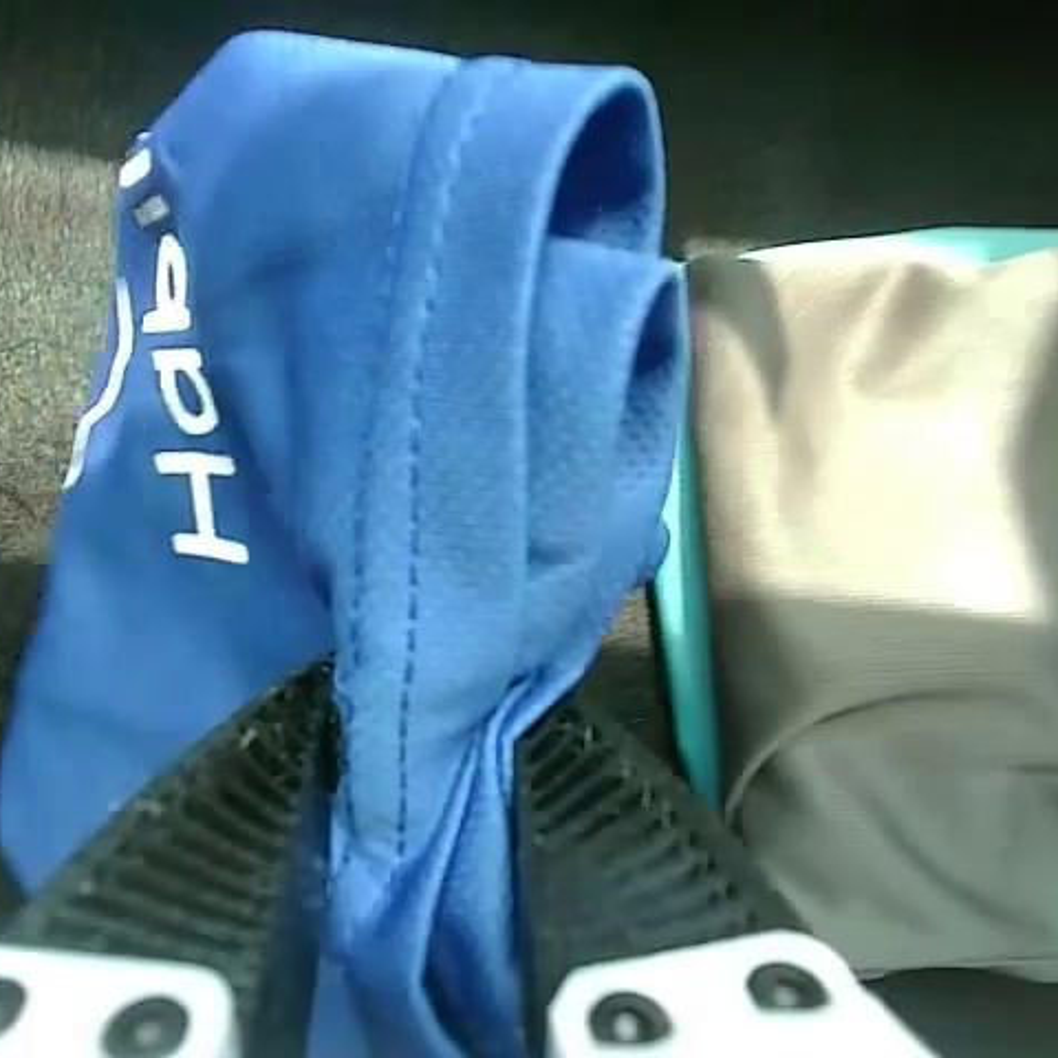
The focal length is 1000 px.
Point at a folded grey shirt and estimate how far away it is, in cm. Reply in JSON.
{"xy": [902, 662], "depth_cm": 19.7}
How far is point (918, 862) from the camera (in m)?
0.196
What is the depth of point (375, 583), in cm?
10.3
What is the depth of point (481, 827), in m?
0.104
